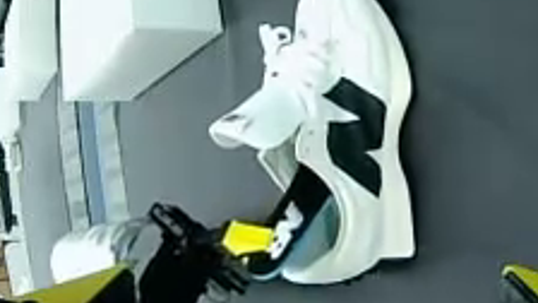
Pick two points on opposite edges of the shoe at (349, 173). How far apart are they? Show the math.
Real span: about 24.4 cm
Endpoints: (275, 28), (392, 257)
Span in pixels = sqrt((392 - 275)^2 + (257 - 28)^2) = 257 px
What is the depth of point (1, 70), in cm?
217.6
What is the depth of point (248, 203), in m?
0.66
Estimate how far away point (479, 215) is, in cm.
40.9
